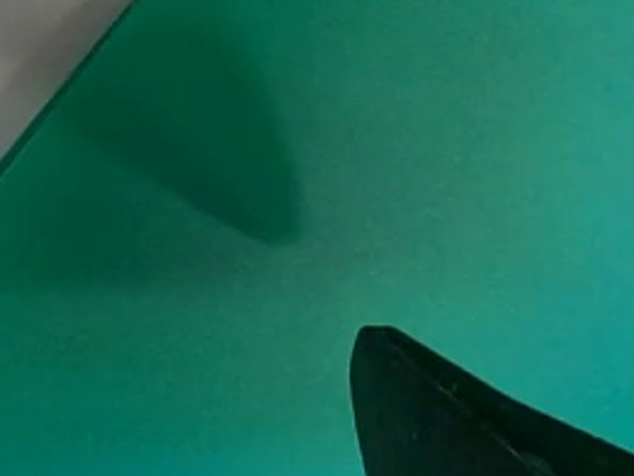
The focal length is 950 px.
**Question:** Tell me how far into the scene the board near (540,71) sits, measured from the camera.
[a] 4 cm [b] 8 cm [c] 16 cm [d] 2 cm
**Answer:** [c] 16 cm

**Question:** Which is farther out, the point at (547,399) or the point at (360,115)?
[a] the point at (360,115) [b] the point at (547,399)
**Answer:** [b] the point at (547,399)

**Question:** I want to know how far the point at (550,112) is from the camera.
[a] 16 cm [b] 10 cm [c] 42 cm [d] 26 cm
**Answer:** [a] 16 cm

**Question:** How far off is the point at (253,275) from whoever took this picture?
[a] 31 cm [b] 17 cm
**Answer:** [b] 17 cm

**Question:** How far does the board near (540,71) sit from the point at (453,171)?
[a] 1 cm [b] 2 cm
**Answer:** [b] 2 cm

